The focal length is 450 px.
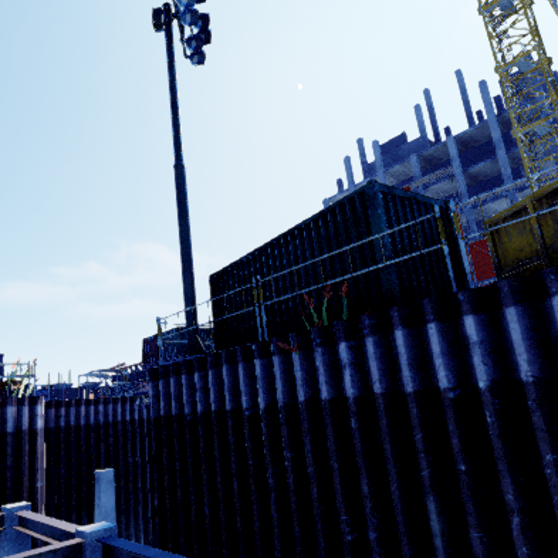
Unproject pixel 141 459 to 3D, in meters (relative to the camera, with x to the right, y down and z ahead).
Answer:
(-7.42, 9.63, 23.16)

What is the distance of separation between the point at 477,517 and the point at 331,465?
223cm

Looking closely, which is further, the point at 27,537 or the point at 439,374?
the point at 27,537

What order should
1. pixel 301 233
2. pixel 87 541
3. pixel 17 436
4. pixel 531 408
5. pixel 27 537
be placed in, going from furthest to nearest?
pixel 17 436 → pixel 27 537 → pixel 301 233 → pixel 87 541 → pixel 531 408

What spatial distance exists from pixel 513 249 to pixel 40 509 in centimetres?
1719

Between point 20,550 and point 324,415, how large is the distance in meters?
9.55

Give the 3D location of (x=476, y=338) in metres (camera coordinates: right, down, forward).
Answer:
(2.51, 0.78, 6.21)

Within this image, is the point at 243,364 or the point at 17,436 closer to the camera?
the point at 243,364

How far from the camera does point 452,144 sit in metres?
49.5

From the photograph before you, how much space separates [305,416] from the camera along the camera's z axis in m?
7.88

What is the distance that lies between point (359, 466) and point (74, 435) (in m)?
18.4

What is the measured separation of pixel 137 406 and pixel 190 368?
602 inches

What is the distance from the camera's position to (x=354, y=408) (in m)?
7.27

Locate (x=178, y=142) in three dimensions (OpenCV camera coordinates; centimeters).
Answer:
(-301, -397, 1317)

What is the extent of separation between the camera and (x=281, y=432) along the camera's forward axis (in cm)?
833

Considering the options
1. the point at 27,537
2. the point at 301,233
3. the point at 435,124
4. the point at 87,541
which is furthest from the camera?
the point at 435,124

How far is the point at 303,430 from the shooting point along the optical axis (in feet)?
26.1

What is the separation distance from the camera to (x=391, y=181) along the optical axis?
57164 millimetres

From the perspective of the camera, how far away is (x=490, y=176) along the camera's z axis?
50.5 meters

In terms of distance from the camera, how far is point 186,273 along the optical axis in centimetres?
1206

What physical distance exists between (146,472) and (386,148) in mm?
53984

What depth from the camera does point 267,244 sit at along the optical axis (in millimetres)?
11102

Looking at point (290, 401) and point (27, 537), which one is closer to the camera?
point (290, 401)
